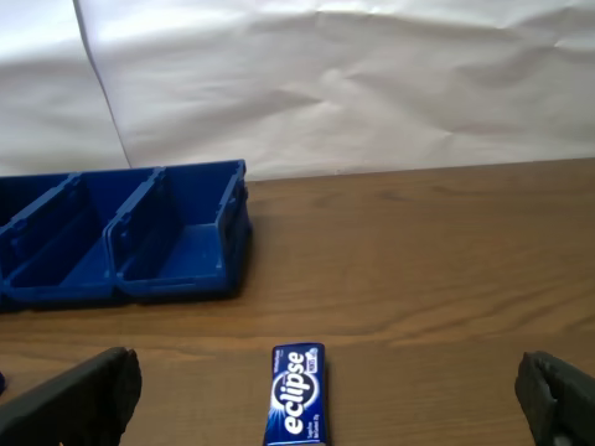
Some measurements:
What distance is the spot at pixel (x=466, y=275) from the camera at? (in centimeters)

38.1 cm

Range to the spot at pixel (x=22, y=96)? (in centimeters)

58.0 cm

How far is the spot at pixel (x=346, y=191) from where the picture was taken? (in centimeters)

56.9 cm

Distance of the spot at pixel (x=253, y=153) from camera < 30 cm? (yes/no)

no

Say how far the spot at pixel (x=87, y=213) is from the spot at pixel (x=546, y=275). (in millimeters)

500 mm

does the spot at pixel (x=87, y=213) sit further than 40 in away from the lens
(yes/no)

no

